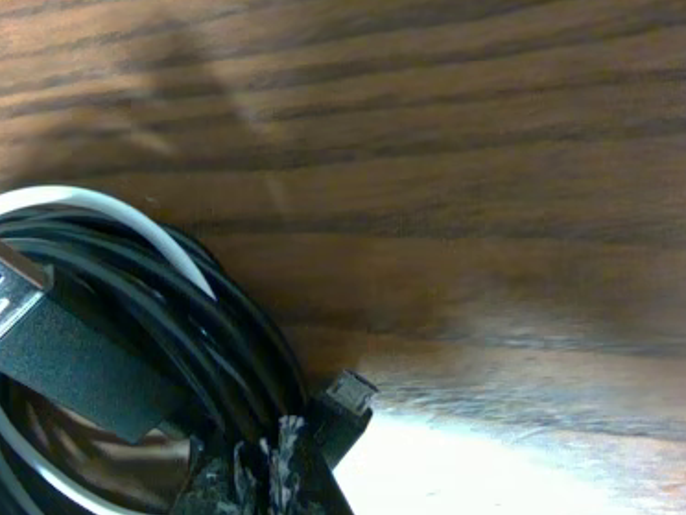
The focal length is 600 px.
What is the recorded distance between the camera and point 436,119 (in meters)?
0.104

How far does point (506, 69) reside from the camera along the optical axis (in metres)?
0.101

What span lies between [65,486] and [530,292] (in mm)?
102

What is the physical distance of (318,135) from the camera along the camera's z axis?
107 mm

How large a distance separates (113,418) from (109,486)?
32mm

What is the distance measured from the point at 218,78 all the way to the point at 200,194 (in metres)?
0.022

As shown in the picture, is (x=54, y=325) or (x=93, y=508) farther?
(x=93, y=508)

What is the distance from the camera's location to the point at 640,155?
0.330 ft

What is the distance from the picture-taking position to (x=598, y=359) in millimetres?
106

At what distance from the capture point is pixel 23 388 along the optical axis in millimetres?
124

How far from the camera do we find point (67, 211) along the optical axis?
11.0 cm

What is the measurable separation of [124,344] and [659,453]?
9.2 centimetres

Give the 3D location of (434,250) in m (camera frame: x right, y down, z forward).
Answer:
(0.015, -0.001, 0.107)

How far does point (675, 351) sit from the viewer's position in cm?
10.5

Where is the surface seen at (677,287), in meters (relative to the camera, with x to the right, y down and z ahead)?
(0.052, 0.005, 0.103)

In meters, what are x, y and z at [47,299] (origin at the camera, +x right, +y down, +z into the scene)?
(-0.049, 0.007, 0.092)

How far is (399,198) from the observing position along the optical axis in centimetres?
10.7

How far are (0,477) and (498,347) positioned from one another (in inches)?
4.16

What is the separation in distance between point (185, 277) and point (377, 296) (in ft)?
0.114
